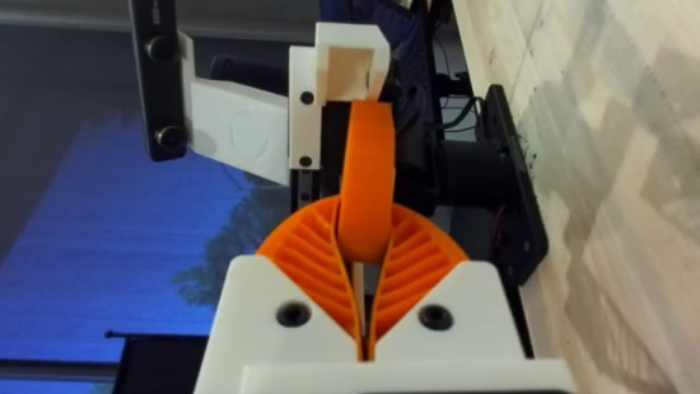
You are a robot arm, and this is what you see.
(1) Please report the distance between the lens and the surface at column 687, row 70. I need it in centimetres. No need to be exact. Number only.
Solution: 22
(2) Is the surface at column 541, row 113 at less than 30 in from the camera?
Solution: Yes
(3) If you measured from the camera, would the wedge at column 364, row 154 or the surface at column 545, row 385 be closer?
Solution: surface at column 545, row 385
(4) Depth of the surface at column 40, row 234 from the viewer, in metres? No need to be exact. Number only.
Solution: 2.34
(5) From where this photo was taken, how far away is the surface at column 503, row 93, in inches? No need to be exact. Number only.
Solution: 18
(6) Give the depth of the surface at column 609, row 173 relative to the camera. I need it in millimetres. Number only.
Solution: 281
